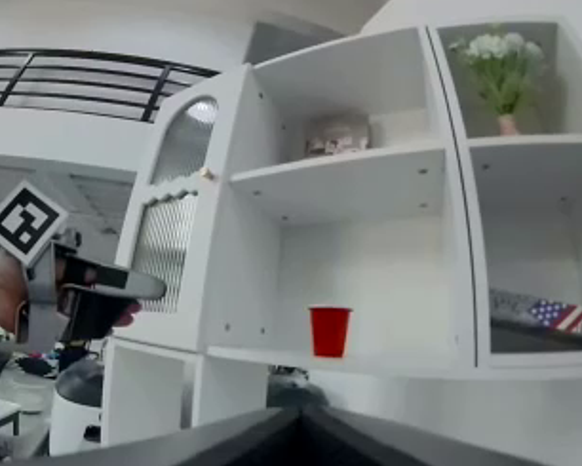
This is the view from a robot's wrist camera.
What distance is pixel 436,265 from the camera at?
[A] 0.556 m [B] 0.355 m
-> A
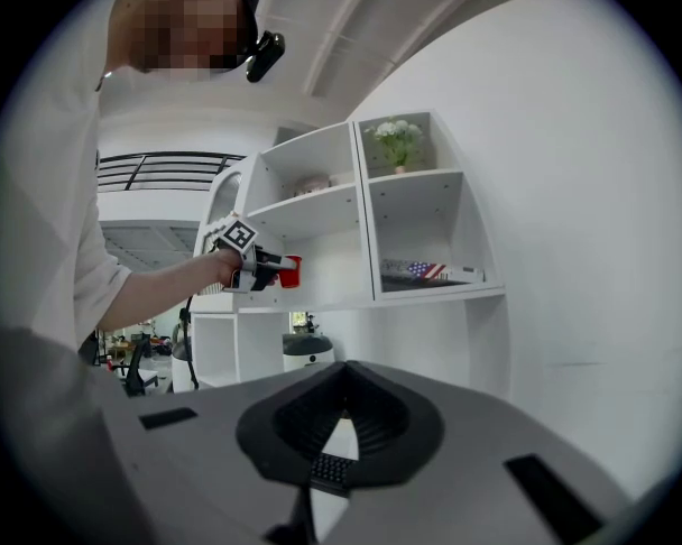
What distance is pixel 332,178 from the camera at?
[A] 0.740 m [B] 0.359 m [C] 1.527 m
-> A
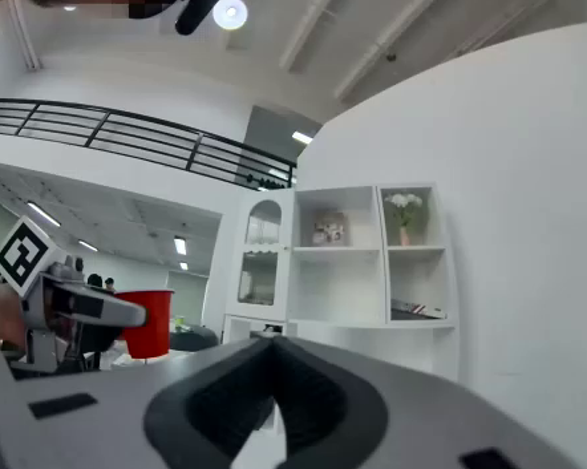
What distance is pixel 175,141 from the camera at?
[A] 2.562 m [B] 3.963 m
-> A
